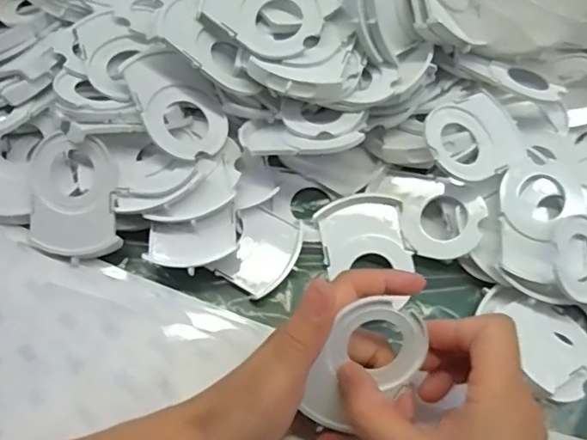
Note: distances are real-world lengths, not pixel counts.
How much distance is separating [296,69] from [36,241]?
197 millimetres

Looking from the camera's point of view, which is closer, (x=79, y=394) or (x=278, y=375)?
(x=278, y=375)

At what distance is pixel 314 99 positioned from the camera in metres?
0.33

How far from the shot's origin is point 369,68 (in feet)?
1.15

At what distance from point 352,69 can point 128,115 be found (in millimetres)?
146

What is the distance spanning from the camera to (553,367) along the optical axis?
325 millimetres

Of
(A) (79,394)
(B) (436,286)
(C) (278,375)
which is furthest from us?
(B) (436,286)

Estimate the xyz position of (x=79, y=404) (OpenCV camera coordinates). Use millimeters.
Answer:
(-124, 107, 310)

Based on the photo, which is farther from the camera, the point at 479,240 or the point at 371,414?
the point at 479,240

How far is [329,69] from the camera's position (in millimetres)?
329

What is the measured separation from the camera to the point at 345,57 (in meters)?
0.34

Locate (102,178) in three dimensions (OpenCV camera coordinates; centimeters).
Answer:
(-12.1, -2.6, 33.8)

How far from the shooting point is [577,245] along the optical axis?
0.33 meters

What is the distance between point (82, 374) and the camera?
316 mm

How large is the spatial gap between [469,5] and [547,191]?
136 millimetres

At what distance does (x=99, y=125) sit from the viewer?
335mm

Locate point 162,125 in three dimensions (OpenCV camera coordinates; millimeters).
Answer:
(-83, -60, 336)

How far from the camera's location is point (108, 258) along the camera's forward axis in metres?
0.35

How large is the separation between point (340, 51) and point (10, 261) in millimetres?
249

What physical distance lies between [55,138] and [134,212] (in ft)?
0.23

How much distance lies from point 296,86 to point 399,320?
150 mm

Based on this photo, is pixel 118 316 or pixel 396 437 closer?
pixel 396 437

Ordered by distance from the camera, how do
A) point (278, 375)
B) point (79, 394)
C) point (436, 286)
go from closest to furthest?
point (278, 375), point (79, 394), point (436, 286)
